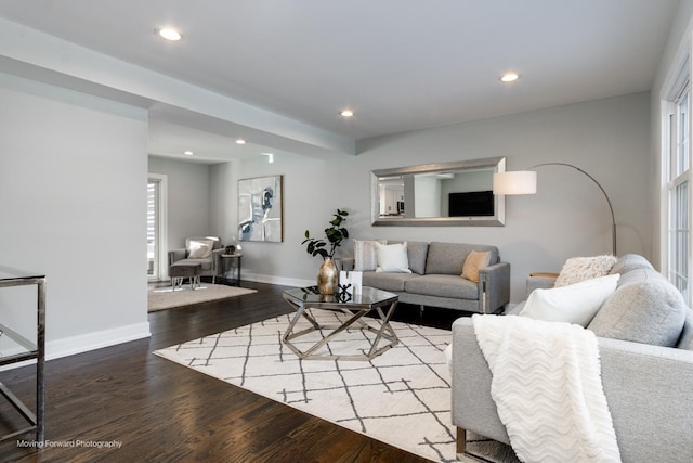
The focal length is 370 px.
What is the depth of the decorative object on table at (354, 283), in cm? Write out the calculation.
Endpoints: (351, 270), (351, 294)
Physical size ≈ 21.0 cm
Size in the image = 294 − 270 = 24 px
Distance = focal length × physical size / size in the image = 370 × 21.0 / 24 = 323.8 cm
